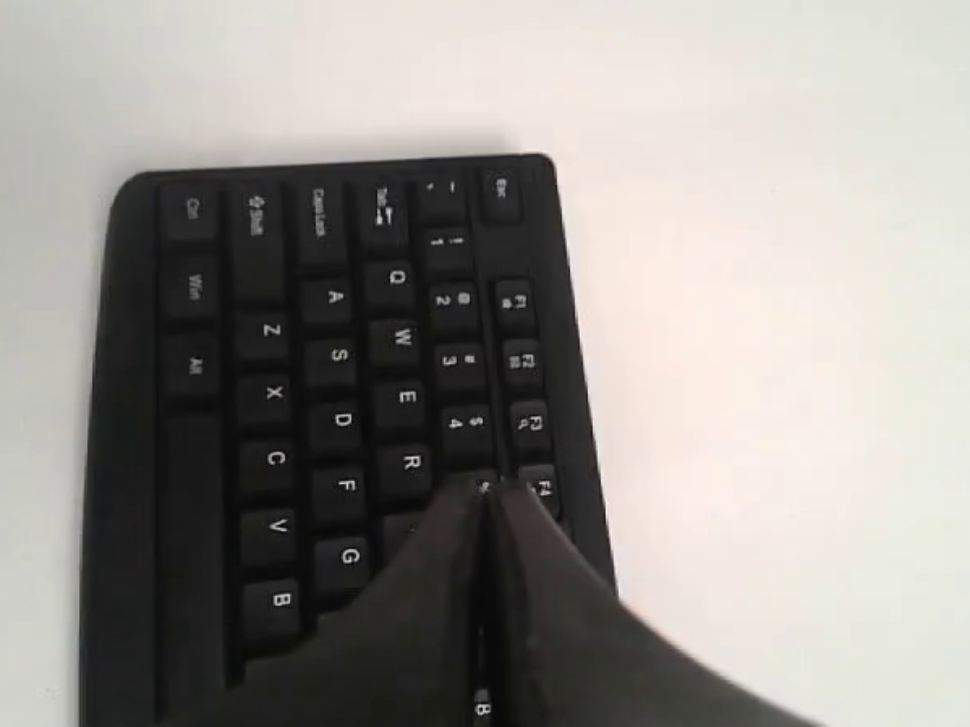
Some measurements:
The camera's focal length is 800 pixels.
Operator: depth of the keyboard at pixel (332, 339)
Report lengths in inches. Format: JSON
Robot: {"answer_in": 9.2}
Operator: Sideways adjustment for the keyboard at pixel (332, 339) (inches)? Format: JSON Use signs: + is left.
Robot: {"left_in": 1.6}
